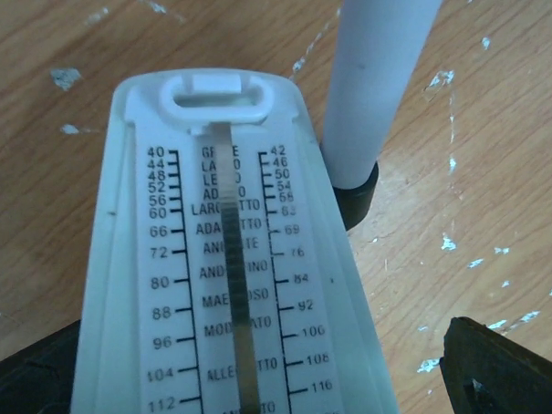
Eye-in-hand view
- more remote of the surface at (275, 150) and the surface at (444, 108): the surface at (444, 108)
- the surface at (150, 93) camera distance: 6.7 centimetres
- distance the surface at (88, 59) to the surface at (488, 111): 12.5 centimetres
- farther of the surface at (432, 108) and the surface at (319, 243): the surface at (432, 108)
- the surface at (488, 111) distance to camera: 12.4 centimetres
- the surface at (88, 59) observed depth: 8.5 centimetres
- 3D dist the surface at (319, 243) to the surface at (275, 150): 2.1 centimetres
